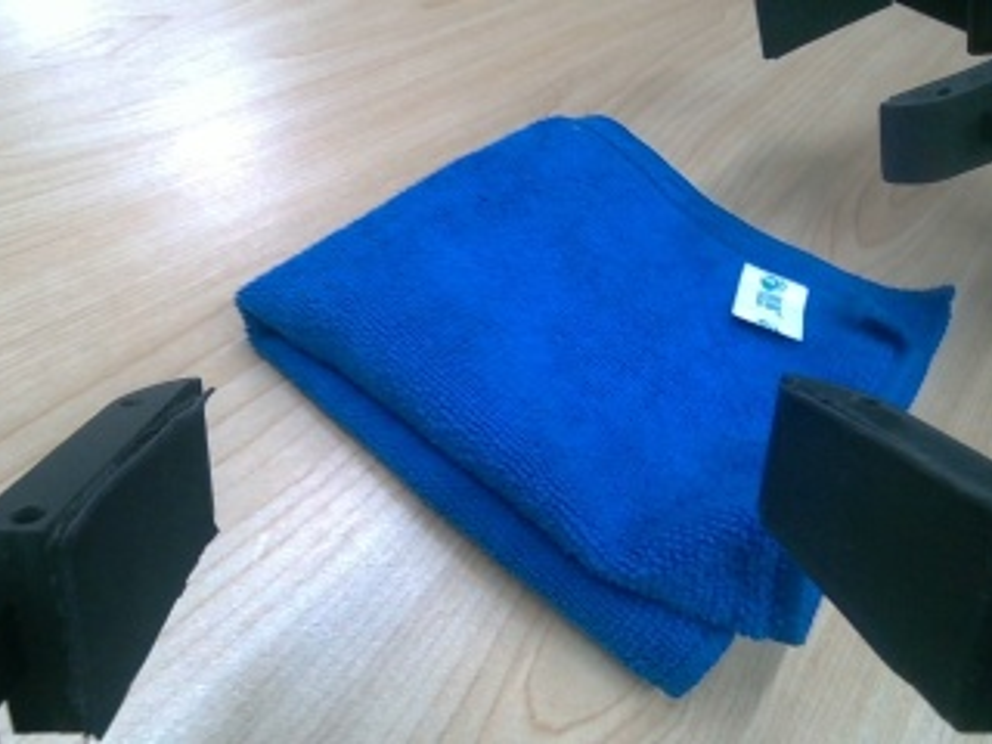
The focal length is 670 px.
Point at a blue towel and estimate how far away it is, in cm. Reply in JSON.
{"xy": [503, 330], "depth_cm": 17.7}
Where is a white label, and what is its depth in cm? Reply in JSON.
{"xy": [770, 296], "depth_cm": 21.0}
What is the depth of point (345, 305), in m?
0.169
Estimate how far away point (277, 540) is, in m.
0.155
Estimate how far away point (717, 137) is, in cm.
29.1
